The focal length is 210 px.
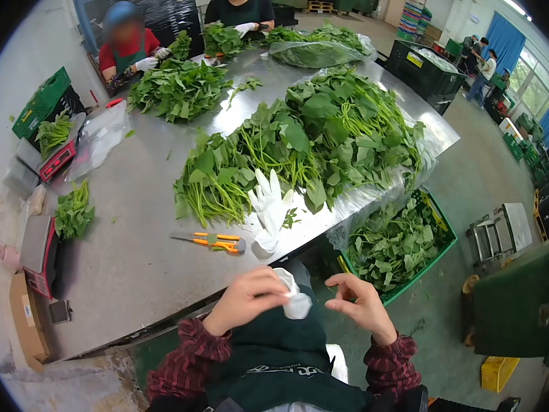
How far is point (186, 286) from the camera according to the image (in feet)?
1.526

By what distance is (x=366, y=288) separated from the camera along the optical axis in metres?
0.285

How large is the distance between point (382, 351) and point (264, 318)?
316 mm

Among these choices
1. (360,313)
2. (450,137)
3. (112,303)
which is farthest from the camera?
(450,137)

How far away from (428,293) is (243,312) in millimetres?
1606

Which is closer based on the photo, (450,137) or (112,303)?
(112,303)

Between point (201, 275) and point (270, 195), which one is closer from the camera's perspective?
point (201, 275)

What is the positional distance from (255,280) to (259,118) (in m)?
0.469

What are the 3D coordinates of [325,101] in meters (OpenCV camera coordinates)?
(0.137, -0.289, 0.515)

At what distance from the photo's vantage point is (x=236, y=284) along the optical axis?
0.275 meters

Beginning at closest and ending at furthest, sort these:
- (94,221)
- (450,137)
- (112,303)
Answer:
1. (112,303)
2. (94,221)
3. (450,137)

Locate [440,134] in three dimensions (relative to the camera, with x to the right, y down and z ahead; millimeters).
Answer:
(770, -347, 719)

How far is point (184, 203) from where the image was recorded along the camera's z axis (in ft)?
1.821

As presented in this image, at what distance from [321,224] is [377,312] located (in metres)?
0.302

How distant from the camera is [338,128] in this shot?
51.3 cm

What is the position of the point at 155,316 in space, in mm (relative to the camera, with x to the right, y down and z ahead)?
(-312, 279, 426)

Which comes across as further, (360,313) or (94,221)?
(94,221)

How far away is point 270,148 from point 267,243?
9.84 inches

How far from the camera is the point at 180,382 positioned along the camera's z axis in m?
0.230

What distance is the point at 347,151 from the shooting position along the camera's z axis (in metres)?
0.518

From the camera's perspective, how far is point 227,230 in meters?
0.526

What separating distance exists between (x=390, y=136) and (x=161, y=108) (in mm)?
882

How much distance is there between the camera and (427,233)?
2.607 feet
